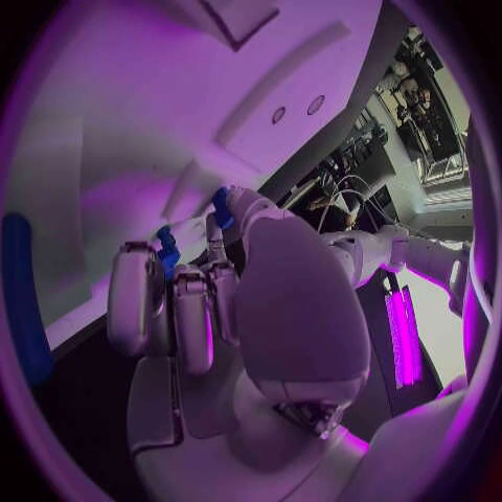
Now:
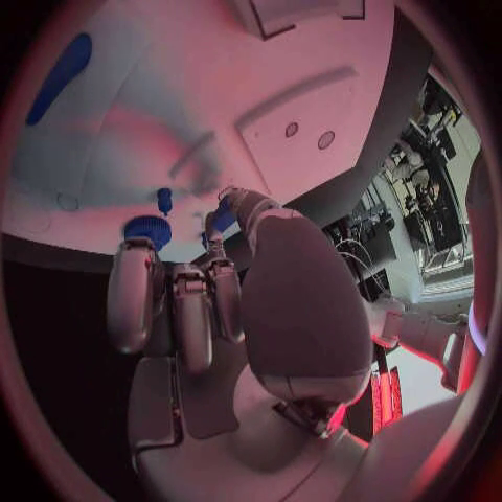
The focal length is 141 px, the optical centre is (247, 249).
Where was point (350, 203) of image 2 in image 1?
[343, 136]
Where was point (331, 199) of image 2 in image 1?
[323, 141]
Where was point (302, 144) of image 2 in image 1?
[291, 120]
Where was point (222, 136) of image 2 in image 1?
[206, 156]
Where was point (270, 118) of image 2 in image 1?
[254, 117]
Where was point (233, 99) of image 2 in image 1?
[208, 117]
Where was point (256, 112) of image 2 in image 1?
[237, 116]
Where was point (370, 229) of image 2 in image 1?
[365, 148]
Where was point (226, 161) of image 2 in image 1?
[216, 174]
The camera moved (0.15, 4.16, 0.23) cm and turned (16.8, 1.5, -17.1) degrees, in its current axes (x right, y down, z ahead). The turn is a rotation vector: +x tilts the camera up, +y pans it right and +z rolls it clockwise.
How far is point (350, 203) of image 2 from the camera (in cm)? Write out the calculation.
In image 1: (343, 136)
Lens distortion: too large to triangulate
Depth ≈ 38.1 cm
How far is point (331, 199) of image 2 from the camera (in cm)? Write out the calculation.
In image 1: (323, 141)
Lens distortion: too large to triangulate
Depth ≈ 29.9 cm
